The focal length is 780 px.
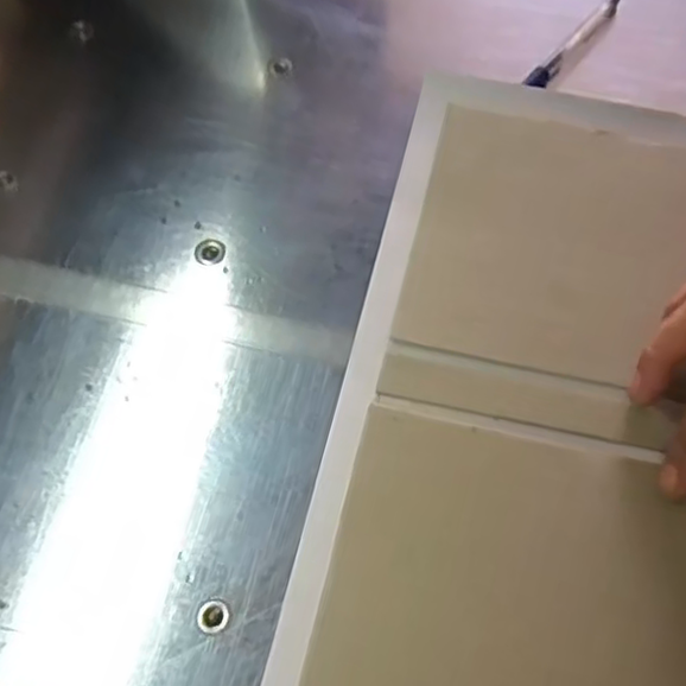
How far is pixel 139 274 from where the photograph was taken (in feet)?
1.494

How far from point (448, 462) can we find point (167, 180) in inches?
9.90

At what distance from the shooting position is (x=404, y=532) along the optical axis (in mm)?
333

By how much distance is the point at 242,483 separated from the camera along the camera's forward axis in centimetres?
40.1

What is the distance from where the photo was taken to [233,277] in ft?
1.475

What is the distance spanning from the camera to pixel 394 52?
50.6 cm

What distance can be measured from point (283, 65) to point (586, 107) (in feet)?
0.668

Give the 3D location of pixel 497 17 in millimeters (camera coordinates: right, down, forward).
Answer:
(102, -214, 511)

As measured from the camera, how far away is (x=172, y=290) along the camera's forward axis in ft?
1.475

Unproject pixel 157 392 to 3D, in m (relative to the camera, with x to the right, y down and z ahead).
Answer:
(-0.098, 0.027, 0.428)

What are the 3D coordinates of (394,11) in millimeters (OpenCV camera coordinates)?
(35, -219, 520)

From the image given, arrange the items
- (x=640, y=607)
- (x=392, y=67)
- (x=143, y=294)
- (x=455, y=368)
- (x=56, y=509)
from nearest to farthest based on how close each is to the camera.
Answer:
(x=640, y=607)
(x=455, y=368)
(x=56, y=509)
(x=143, y=294)
(x=392, y=67)

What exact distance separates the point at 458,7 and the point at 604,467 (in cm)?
33.7

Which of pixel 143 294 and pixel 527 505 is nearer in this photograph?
pixel 527 505

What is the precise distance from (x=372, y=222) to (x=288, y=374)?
0.103 metres

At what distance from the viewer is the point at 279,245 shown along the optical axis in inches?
17.95

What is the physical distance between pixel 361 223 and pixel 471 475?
0.587 ft

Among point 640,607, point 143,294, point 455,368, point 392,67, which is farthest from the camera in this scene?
point 392,67

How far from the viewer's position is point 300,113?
1.612 ft

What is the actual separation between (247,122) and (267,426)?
197mm

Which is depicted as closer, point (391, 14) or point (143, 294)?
point (143, 294)

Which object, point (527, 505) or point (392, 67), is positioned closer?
point (527, 505)

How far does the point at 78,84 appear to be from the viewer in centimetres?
50.6
